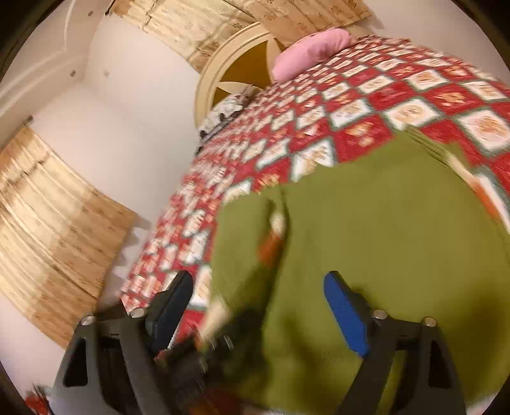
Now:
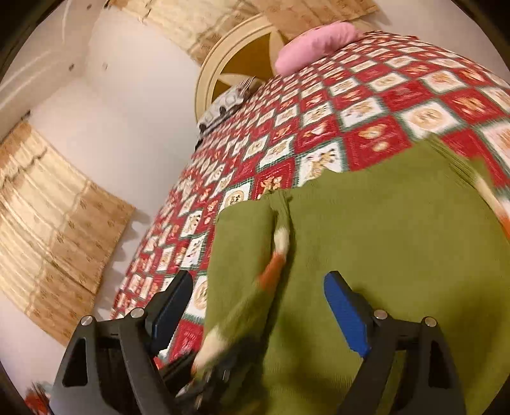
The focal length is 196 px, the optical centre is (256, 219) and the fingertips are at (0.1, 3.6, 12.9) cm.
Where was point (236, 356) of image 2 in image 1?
[238, 328]
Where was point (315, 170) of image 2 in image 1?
[309, 167]
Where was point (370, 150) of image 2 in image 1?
[357, 145]
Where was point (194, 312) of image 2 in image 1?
[198, 301]
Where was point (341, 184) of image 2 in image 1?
[331, 176]
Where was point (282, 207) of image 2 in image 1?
[278, 198]
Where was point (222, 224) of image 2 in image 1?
[224, 216]
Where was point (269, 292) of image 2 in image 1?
[267, 272]
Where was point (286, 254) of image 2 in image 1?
[282, 241]
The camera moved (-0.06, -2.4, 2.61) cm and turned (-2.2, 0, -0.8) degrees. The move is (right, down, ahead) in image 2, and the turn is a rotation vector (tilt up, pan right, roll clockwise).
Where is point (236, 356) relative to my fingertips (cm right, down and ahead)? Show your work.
In image 1: (238, 328)
Lens distortion: too large to triangulate
Estimated depth ≈ 12.9 cm
Right of the camera ≈ -1.6 cm
Down from the camera ≈ 11.1 cm
From the fingertips = (right, down, depth) - fingertips = (-1.6, 11.1, 12.9) - (0.1, 3.6, 12.9) = (-1.7, 7.5, 0.0) cm
Between the fingers? no
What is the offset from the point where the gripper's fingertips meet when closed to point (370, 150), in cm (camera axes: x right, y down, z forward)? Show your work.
In image 1: (357, 145)
Lens distortion: too large to triangulate
Estimated depth ≈ 21.7 cm
Right of the camera ≈ 15.2 cm
Down from the camera ≈ -9.2 cm
From the fingertips = (right, down, depth) - fingertips = (15.2, -9.2, 21.7) - (0.1, 3.6, 12.9) = (15.1, -12.8, 8.8) cm
Between the fingers? no
